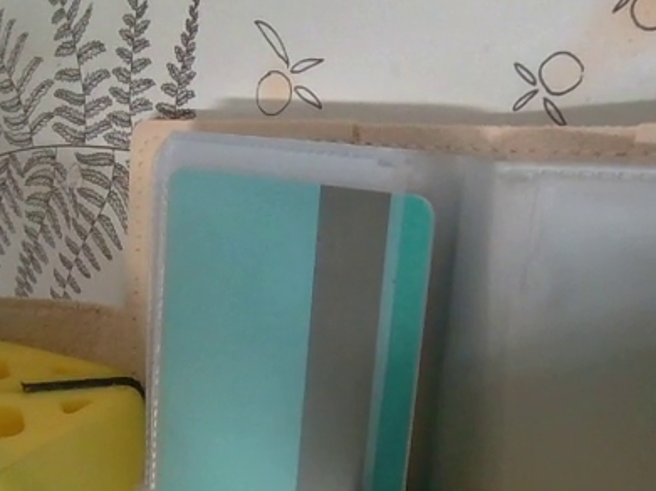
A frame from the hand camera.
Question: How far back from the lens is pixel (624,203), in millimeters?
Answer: Roughly 73 millimeters.

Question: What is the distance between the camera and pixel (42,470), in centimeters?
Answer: Roughly 10.8 centimeters.

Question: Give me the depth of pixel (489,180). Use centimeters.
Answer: Roughly 8.4 centimeters.

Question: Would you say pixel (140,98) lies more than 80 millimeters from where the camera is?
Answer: Yes.

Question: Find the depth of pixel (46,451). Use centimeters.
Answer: Roughly 10.8 centimeters.

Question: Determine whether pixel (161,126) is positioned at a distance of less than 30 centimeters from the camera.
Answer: Yes.

